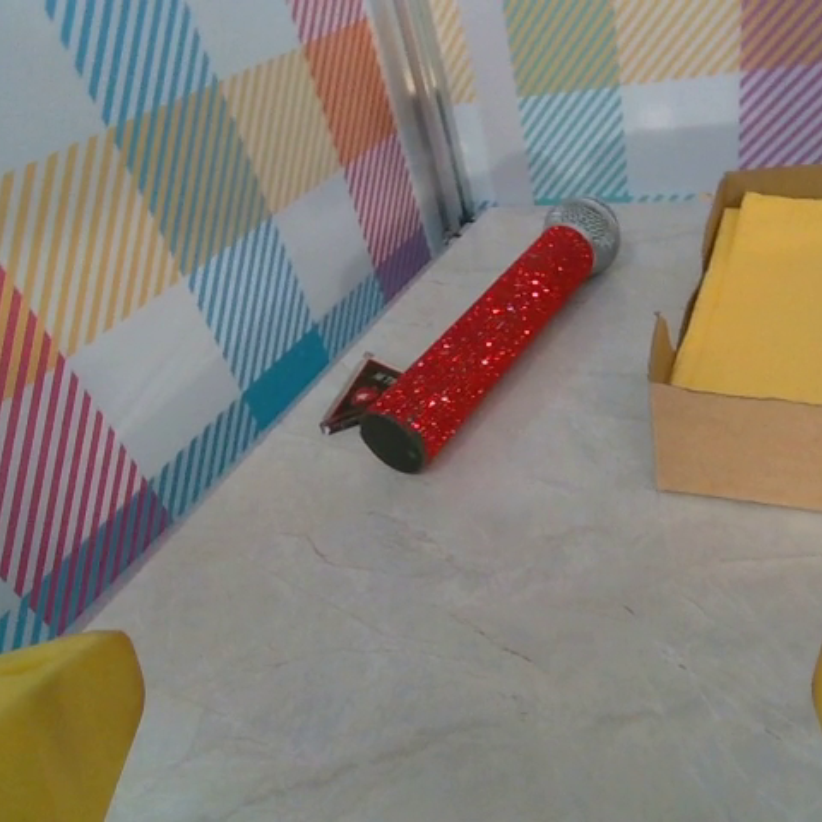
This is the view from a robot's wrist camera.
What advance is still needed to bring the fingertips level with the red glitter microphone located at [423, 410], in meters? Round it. Approx. 0.21 meters
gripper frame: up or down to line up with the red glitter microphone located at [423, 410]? Down
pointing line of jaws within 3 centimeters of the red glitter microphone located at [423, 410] No
